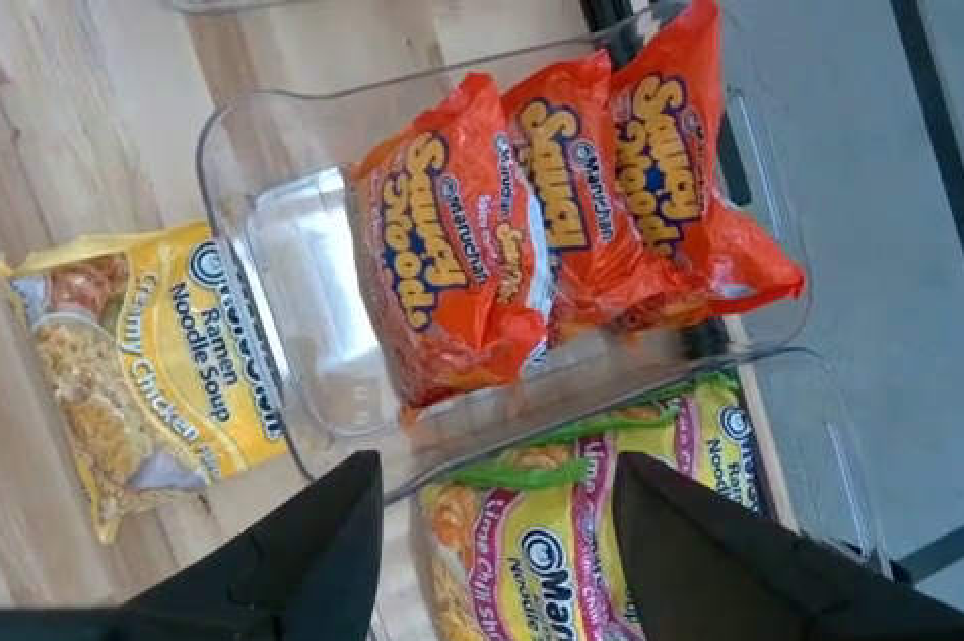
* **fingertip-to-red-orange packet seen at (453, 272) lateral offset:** 0.006 m to the left
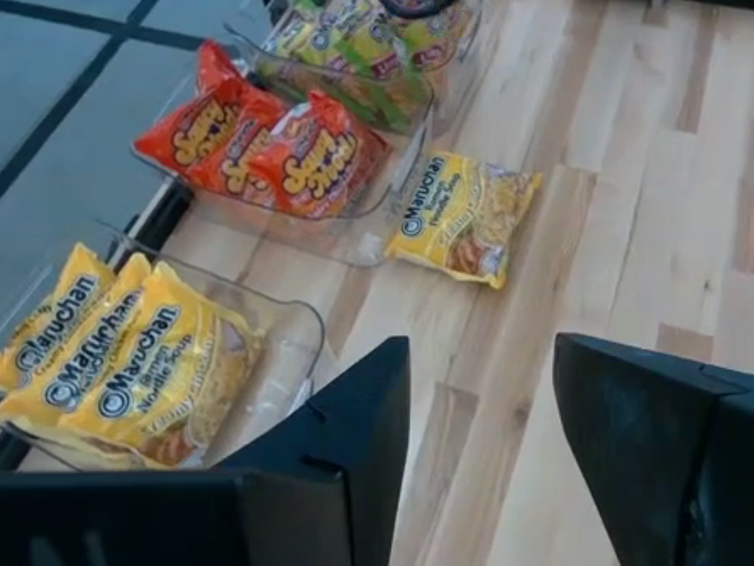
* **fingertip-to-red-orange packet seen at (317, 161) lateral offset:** 0.114 m to the left
